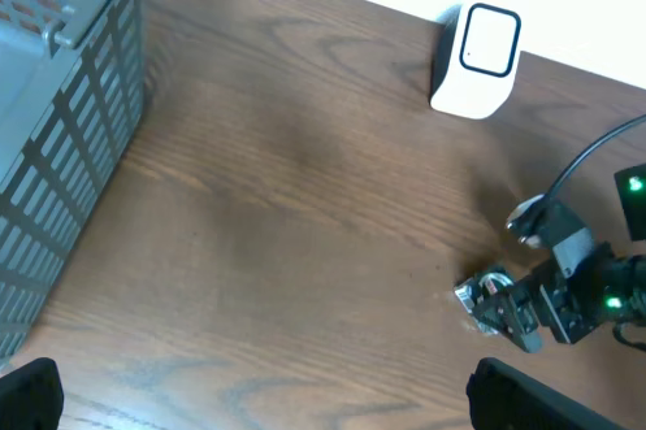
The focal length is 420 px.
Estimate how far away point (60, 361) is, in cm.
43.9
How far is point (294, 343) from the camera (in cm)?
47.6
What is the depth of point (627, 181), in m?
0.337
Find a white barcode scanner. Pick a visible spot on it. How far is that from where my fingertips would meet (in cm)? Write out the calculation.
Where the fingertips would meet: at (256, 383), depth ≈ 9.5 cm
White barcode scanner: at (476, 57), depth ≈ 52.8 cm
Ahead = object depth - fingertip depth = 52.8 - 9.5 = 43.3 cm
Right of the fingertips ≈ 27.2 cm
Down from the fingertips ≈ -25.5 cm
Straight-line distance = sqrt(ahead^2 + right^2 + down^2) = sqrt(43.3^2 + 27.2^2 + (-25.5)^2) = 57.1 cm
